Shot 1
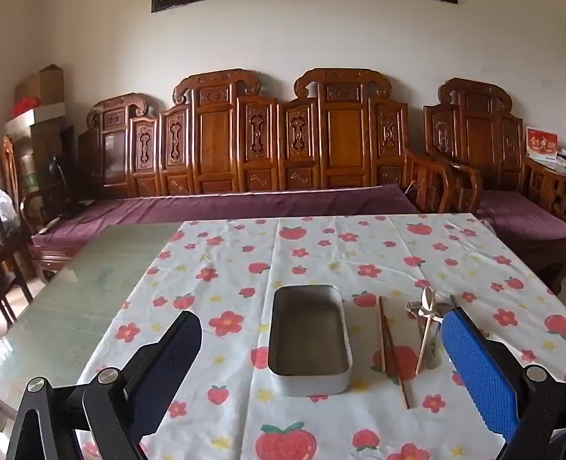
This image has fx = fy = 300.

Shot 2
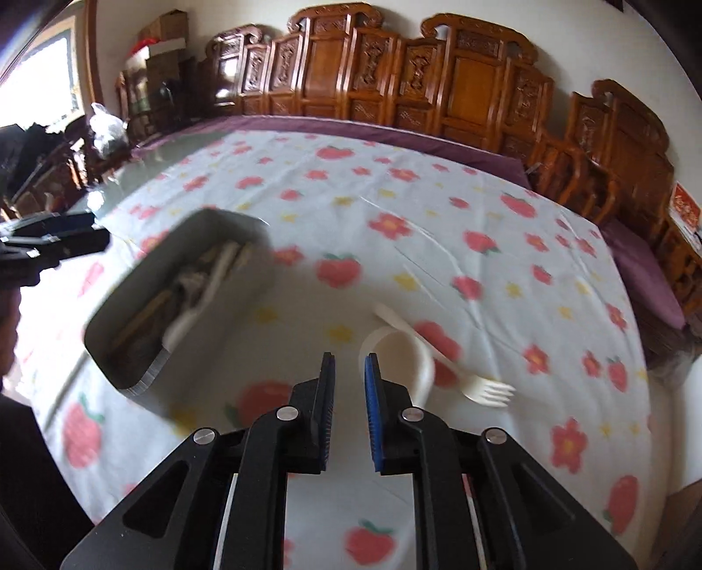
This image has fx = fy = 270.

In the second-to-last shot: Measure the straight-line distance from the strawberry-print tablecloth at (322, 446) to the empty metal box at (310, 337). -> 20.9 cm.
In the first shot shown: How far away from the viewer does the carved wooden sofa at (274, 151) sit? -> 154.0 cm.
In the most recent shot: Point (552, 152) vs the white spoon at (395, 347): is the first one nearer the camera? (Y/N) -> N.
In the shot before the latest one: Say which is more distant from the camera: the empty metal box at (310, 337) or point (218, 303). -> Point (218, 303).
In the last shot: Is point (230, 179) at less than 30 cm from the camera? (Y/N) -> N.
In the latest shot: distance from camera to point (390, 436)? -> 7.1 cm.
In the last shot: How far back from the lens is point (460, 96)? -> 83.7 cm.
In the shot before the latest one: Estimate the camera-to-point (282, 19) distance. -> 132.9 cm.
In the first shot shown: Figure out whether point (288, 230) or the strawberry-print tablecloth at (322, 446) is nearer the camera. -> The strawberry-print tablecloth at (322, 446).
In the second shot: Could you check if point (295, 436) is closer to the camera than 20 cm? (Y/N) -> Y.
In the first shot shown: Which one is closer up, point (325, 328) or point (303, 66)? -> Point (325, 328).
